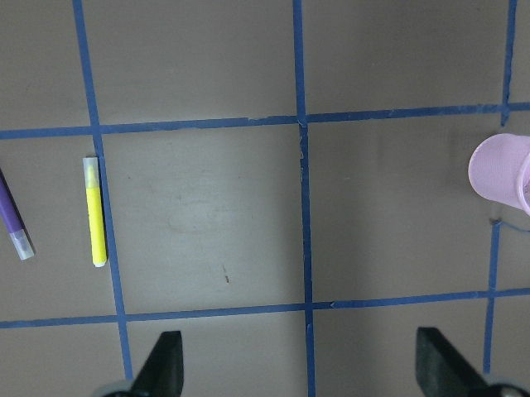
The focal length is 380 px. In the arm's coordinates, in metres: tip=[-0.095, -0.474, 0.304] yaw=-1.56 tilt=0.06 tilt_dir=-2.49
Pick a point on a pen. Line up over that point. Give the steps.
Pen: pixel (91, 167)
Spot straight below the gripper: (269, 205)
Error right in the picture ≈ -0.206 m
Error up in the picture ≈ 0.053 m
Picture right, in the arm's axes = (cos(yaw), sin(yaw)) = (cos(-1.56), sin(-1.56)) = (0.011, -1.000)
Picture up, in the arm's axes = (-sin(yaw), cos(yaw)) = (1.000, 0.011)
Move = error right * picture right + error up * picture up = -0.206 * (0.011, -1.000) + 0.053 * (1.000, 0.011) = (0.051, 0.207) m
New position = tip + move = (-0.095, -0.474) + (0.051, 0.207) = (-0.044, -0.267) m
Distance to move = sqrt(0.051^2 + 0.207^2) = 0.213 m
Lined up to begin with (within 0.02 m)? 0.213 >= 0.02, so no
